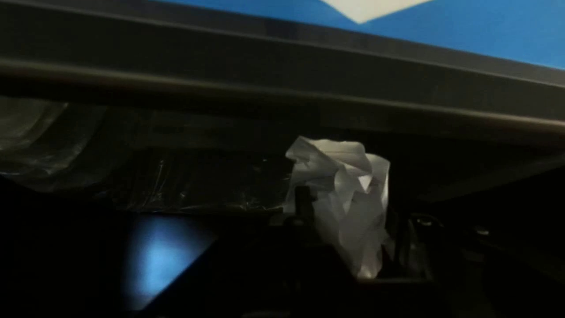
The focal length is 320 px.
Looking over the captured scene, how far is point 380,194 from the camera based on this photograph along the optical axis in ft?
0.497

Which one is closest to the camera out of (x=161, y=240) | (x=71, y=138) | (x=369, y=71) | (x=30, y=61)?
(x=30, y=61)

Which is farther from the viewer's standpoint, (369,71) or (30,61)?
(369,71)

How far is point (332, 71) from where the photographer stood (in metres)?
0.099

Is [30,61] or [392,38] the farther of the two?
[392,38]

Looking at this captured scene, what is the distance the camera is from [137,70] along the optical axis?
86 mm

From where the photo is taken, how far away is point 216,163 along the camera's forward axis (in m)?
0.469

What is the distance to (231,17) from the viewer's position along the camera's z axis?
9.5 centimetres

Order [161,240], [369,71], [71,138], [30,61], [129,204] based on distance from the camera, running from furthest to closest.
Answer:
1. [161,240]
2. [129,204]
3. [71,138]
4. [369,71]
5. [30,61]

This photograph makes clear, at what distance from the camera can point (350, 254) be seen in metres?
0.146

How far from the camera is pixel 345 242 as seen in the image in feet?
0.478

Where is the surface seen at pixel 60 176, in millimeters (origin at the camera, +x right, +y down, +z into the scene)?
(-166, 12, 241)

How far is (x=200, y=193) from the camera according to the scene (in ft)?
1.514

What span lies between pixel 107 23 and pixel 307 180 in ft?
0.372

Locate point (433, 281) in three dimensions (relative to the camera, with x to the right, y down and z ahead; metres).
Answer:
(0.040, 0.033, 0.088)

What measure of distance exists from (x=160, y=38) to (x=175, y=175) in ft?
1.258

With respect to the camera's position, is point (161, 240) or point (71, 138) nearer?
point (71, 138)

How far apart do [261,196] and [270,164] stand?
0.167ft

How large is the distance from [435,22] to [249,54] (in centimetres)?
6.8

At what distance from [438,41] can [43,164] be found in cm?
24.3

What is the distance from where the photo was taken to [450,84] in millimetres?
107

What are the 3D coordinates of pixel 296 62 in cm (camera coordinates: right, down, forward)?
(0.4, -2.9, 9.7)
